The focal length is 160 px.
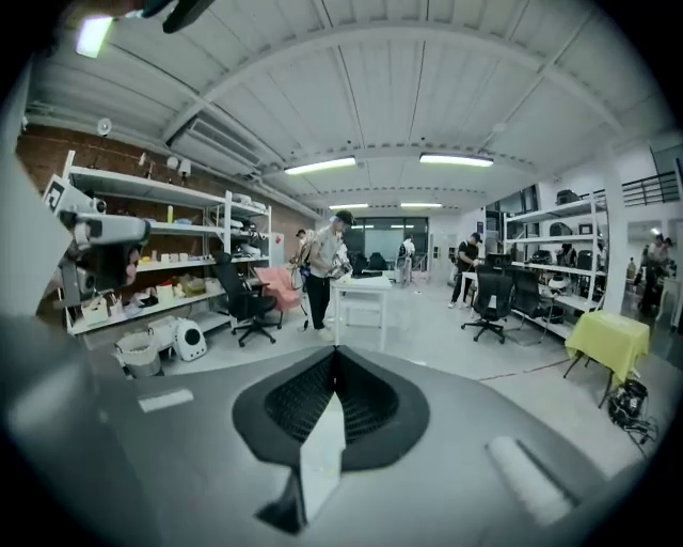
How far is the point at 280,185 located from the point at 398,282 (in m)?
5.15

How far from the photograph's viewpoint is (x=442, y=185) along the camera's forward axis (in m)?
3.74

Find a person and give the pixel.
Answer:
(323, 271)

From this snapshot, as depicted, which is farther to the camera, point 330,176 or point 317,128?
point 330,176

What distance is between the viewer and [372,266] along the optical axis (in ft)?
20.34

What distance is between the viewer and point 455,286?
317.5cm

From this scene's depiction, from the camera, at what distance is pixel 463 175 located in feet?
9.83

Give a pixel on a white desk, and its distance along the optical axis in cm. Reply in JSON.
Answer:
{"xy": [364, 284], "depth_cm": 173.4}

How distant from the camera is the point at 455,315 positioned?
2701 mm

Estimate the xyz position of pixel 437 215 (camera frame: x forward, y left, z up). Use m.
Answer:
(5.275, -3.634, 1.998)

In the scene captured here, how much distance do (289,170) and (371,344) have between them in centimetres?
315.4

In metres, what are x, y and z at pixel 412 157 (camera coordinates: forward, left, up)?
(2.366, -1.299, 1.959)

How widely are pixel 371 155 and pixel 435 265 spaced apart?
4593mm

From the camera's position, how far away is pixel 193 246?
7.180ft

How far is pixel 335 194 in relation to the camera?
495.4cm

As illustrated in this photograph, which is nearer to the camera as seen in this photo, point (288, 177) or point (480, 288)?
point (480, 288)

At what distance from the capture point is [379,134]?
2122 millimetres

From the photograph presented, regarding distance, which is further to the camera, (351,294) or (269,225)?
(269,225)

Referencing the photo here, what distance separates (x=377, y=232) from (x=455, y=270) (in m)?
3.19
